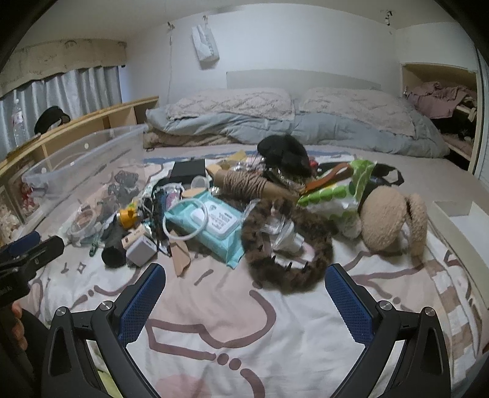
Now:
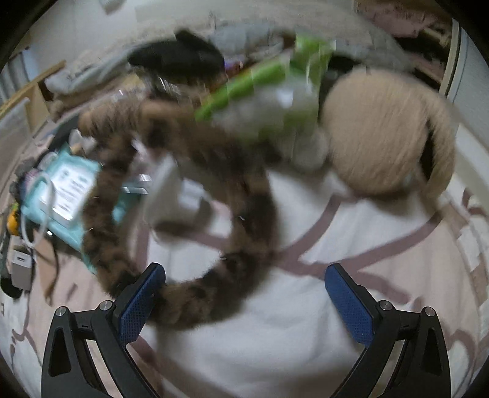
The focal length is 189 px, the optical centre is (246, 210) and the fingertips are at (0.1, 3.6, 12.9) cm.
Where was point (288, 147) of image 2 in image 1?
[342, 226]
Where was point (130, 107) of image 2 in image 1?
[257, 181]
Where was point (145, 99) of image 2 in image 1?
[265, 179]
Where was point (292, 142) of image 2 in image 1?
[344, 224]
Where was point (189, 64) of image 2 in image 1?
[295, 166]
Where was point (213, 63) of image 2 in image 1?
[307, 169]
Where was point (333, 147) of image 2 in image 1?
[363, 227]
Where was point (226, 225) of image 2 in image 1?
[310, 257]
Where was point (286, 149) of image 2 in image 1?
[341, 227]
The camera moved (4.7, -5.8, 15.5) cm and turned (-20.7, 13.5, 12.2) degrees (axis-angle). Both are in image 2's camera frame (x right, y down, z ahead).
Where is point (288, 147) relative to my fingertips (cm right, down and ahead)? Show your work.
In image 1: (342, 226)
Lens distortion: small
Corrected for the turn = (342, 226) rotated by (20.7, -13.5, -12.2) degrees = (288, 142)
Disparity in y = 142 − 147 = -5 px, too small to triangulate
Depth ≈ 15.1 cm
Right of the camera ≈ 3.5 cm
Down from the camera ≈ -5.4 cm
Offset = (right, down, depth) − fingertips = (3.5, -5.4, 15.1) − (0.1, 3.6, 12.9) = (3.4, -9.0, 2.2) cm
Is that point where the fingertips would close? no
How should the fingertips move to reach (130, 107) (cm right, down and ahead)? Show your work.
In image 1: (257, 181)
Lens distortion: too large to triangulate
Depth ≈ 16.2 cm
Right of the camera ≈ -13.1 cm
Down from the camera ≈ -11.8 cm
Offset = (right, down, depth) − fingertips = (-13.1, -11.8, 16.2) − (0.1, 3.6, 12.9) = (-13.2, -15.4, 3.3) cm
Is that point where the fingertips would close? no
